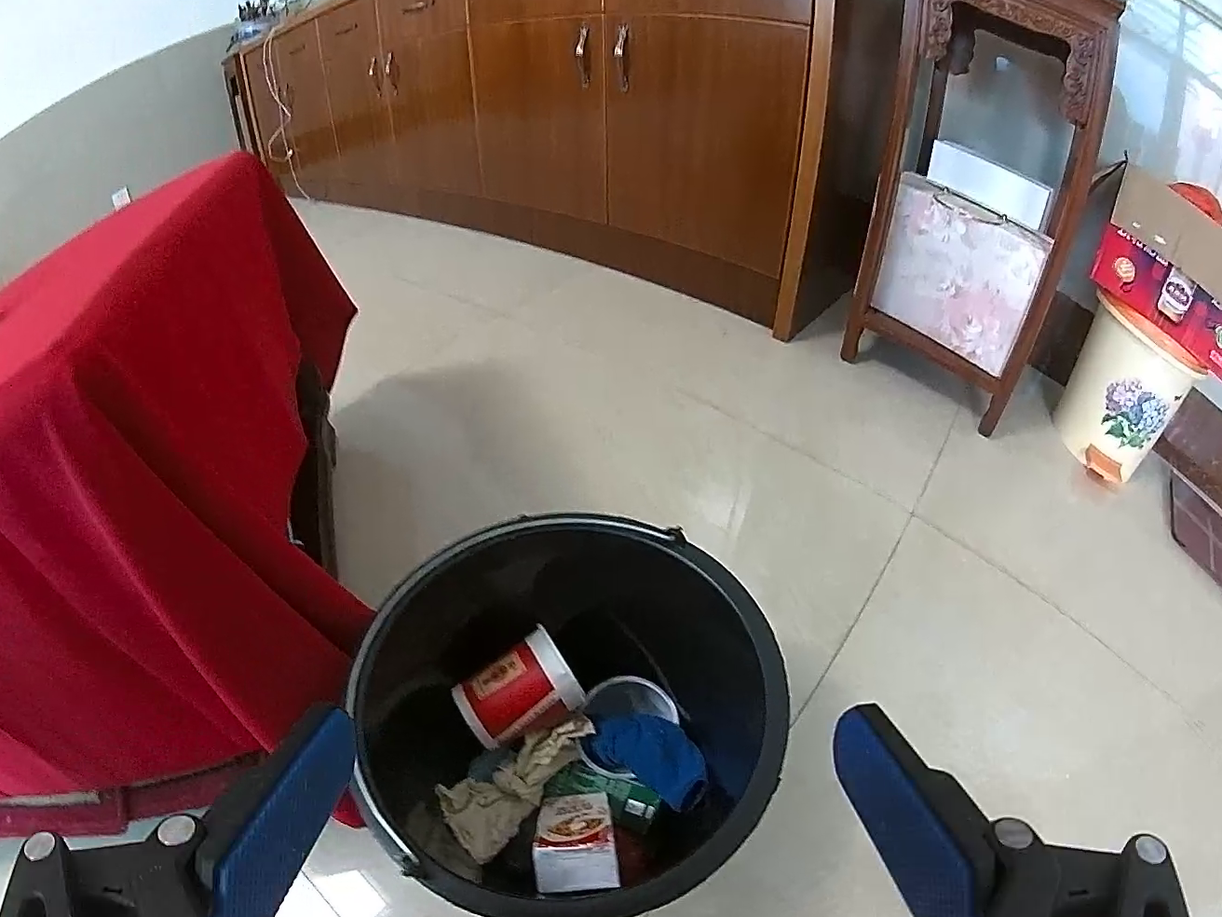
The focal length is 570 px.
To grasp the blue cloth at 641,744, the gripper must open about 5.0 cm.
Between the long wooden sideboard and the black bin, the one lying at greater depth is the long wooden sideboard.
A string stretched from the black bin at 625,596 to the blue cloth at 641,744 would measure 11.6 cm.
